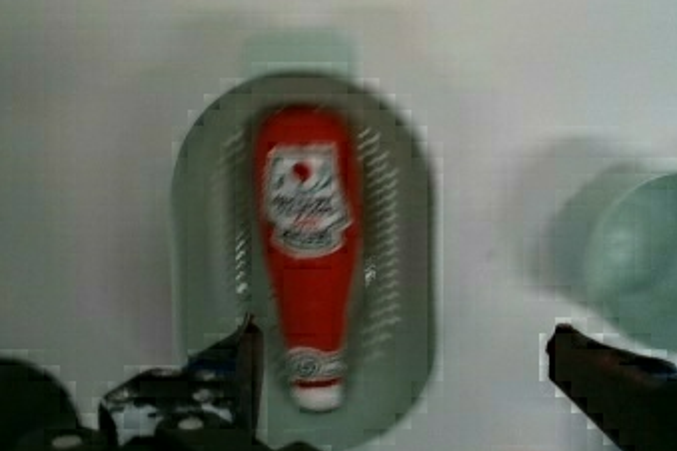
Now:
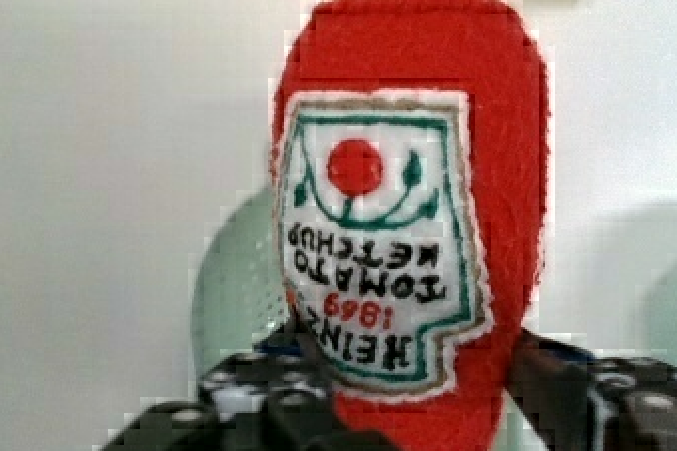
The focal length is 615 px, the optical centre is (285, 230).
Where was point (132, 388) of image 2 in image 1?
hidden
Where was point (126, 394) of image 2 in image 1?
hidden
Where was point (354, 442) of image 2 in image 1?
on the gripper
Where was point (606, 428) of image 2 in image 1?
on the gripper
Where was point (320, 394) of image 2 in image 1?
on the gripper
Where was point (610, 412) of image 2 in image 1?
on the gripper
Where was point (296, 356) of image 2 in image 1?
on the gripper
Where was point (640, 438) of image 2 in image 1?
on the gripper
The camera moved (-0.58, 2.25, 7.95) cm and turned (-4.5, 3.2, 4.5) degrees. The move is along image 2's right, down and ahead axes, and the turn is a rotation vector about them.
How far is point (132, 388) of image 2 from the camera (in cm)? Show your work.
In image 1: hidden, so can't triangulate
Depth by eye ≈ 35.2 cm
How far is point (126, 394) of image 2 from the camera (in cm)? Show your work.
In image 1: hidden, so can't triangulate
Depth by eye ≈ 35.2 cm
